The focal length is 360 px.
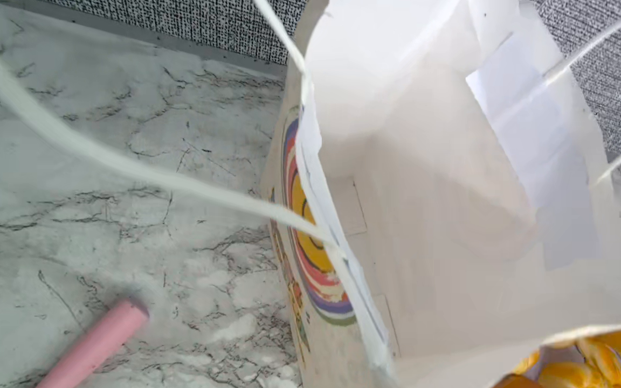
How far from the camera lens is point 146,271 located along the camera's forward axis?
1.153 ft

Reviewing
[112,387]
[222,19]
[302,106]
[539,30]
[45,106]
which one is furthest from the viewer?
[222,19]

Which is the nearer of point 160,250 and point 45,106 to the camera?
point 160,250

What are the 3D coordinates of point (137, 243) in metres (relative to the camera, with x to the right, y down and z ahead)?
(-0.153, 0.045, 0.360)

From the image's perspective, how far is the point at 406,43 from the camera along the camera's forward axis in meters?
0.226

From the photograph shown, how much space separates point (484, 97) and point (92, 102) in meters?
0.371

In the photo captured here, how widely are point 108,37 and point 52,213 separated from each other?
19.8 centimetres

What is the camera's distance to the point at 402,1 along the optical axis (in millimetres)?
197

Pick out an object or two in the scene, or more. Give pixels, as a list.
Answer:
- empty-looking paper bag (435, 250)

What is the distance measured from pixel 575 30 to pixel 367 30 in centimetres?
39.1

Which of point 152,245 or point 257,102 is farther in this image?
point 257,102

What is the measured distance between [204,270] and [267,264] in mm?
59

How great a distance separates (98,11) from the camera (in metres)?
0.470

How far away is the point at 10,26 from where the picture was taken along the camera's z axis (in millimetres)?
434

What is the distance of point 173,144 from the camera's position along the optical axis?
1.326 ft

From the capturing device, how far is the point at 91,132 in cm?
39.8

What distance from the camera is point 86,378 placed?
0.311m

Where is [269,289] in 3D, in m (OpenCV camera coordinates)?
(-0.038, 0.091, 0.365)
